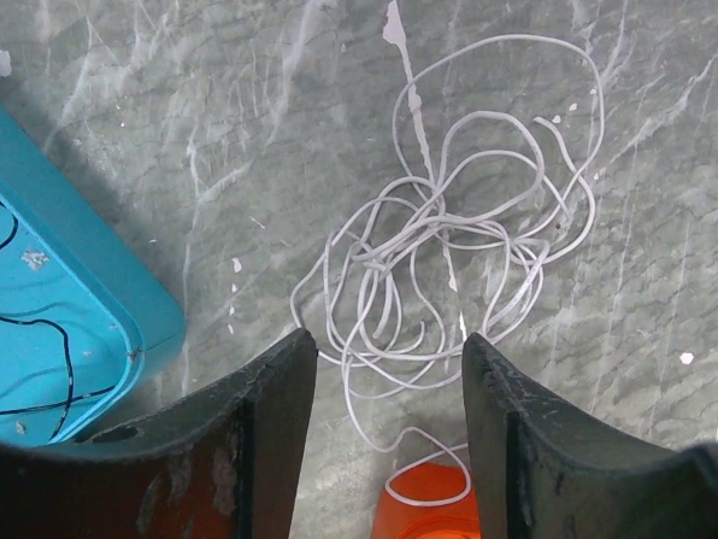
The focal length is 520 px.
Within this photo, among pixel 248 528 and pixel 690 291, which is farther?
pixel 690 291

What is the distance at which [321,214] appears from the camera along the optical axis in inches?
10.00

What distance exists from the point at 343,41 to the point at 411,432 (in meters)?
0.194

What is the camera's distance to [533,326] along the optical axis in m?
0.259

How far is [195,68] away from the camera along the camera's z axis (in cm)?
24.9

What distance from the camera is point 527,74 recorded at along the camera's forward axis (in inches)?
9.98

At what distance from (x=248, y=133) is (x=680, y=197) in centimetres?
22.2

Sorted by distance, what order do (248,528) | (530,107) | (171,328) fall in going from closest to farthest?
(248,528), (171,328), (530,107)

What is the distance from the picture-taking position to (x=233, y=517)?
3.13 inches

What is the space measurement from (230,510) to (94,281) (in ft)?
0.486

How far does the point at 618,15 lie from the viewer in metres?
0.253

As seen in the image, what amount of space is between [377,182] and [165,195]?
9.9cm

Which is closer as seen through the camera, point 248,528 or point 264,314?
point 248,528

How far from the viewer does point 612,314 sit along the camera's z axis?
260mm

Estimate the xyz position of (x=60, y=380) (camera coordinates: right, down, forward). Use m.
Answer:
(-0.137, 0.051, 0.251)

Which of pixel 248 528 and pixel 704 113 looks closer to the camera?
pixel 248 528

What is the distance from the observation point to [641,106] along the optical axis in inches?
10.07

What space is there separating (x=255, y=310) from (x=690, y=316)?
8.93 inches

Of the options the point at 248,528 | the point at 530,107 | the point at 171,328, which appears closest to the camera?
the point at 248,528

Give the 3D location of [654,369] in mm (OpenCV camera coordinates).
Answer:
(158, 54, 262)

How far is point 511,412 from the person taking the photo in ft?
0.276

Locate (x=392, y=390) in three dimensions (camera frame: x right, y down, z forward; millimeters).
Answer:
(17, 60, 259)

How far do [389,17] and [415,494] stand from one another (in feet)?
0.741
